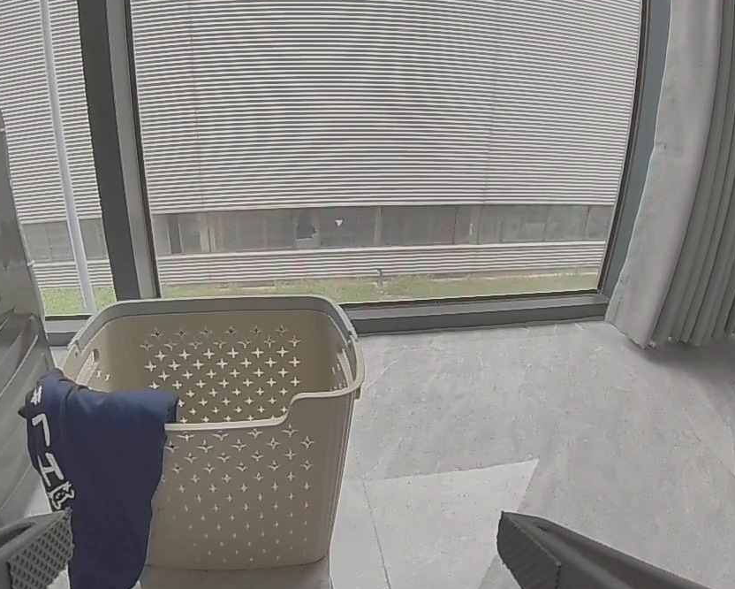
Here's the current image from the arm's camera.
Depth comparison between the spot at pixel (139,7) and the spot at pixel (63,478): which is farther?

spot at pixel (139,7)

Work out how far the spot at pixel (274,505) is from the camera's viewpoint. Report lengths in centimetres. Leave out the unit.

56.5

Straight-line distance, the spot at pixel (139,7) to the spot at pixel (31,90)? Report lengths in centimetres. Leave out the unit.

33.2

